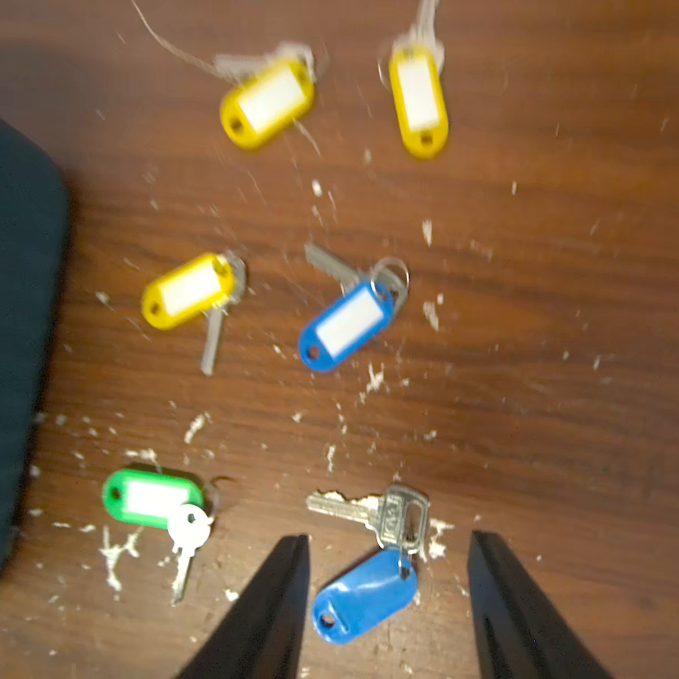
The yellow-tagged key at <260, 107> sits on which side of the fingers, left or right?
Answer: left
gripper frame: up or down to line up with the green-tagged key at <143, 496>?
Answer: down
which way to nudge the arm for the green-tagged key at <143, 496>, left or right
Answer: left
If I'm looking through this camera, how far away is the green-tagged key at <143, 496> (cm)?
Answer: 17.2
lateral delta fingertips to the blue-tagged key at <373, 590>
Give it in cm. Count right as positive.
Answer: -0.6
